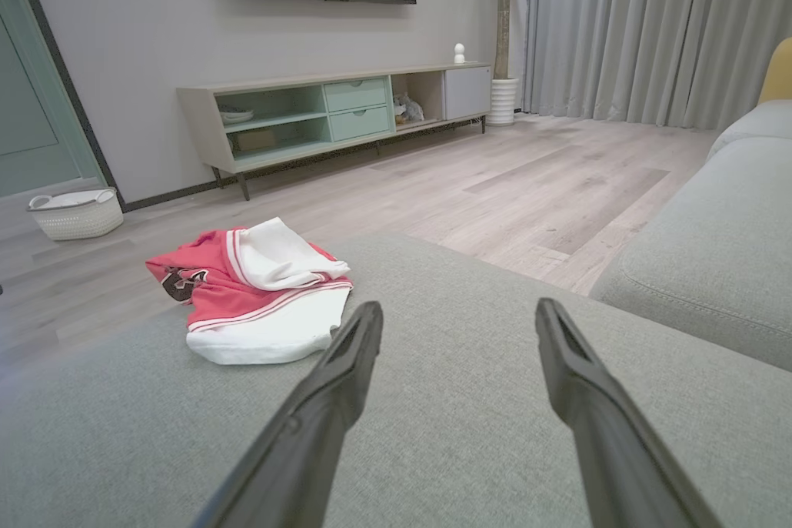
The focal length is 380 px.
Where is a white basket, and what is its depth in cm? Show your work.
Position in the image: (76, 213)
Edges: (72, 192), (78, 239)
Apparent size = √((78 − 72)² + (239 − 192)²) = 47 px
Actual size ≈ 19.8 cm
Depth = focal length × actual size / apparent size = 380 × 19.8 / 47 = 160.1 cm
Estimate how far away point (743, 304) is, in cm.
45.2
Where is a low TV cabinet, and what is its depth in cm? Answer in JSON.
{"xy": [337, 116], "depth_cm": 206.4}
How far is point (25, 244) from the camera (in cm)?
154.7
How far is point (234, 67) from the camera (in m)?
1.93
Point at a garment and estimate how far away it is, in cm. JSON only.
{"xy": [257, 297], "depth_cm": 40.8}
